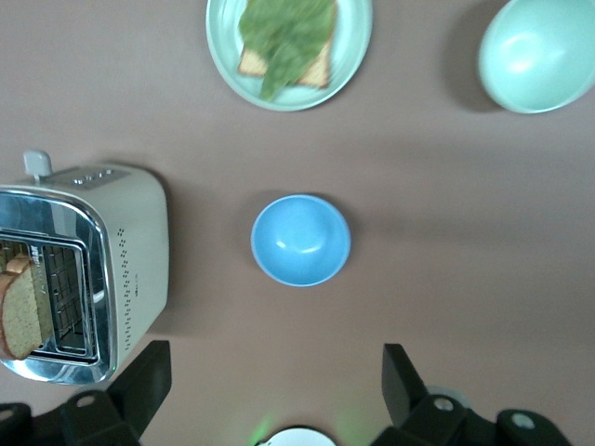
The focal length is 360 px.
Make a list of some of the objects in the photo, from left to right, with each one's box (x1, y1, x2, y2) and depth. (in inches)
- silver toaster: [0, 151, 169, 385], 14.8 in
- bread slice: [0, 256, 52, 360], 15.4 in
- mint green plate: [206, 0, 373, 112], 17.3 in
- bread slice: [238, 2, 337, 89], 17.9 in
- green lettuce leaf: [239, 0, 335, 100], 17.0 in
- blue bowl: [251, 194, 350, 287], 21.7 in
- mint green bowl: [479, 0, 595, 113], 17.3 in

